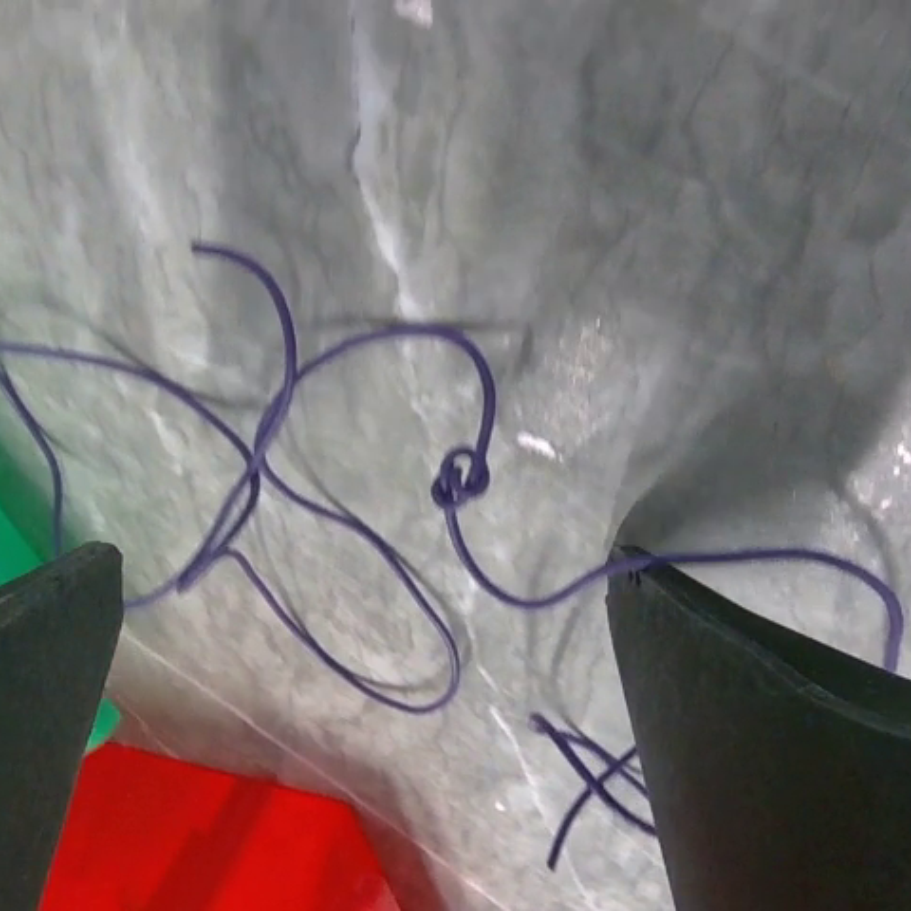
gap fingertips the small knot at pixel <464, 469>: 25 millimeters
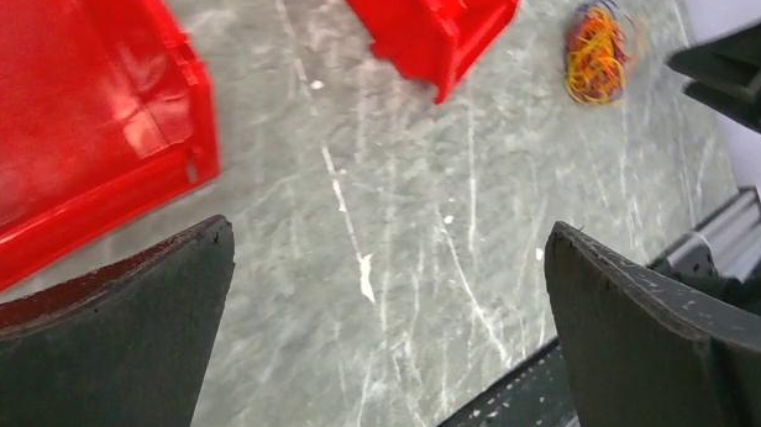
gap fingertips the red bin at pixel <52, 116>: 214 millimeters
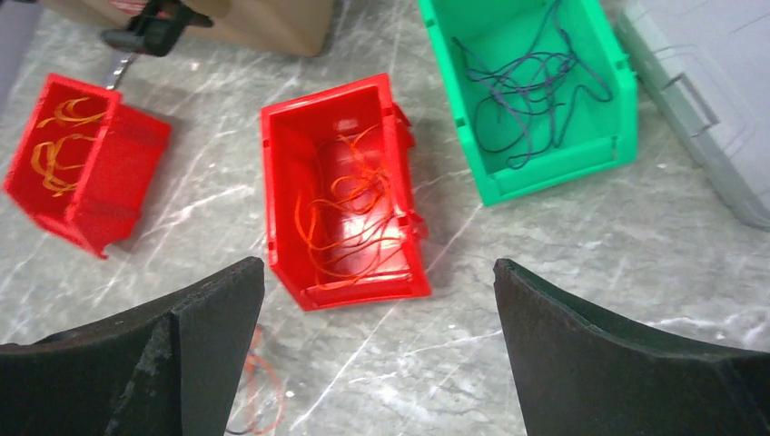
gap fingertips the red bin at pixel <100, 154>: 396 millimeters
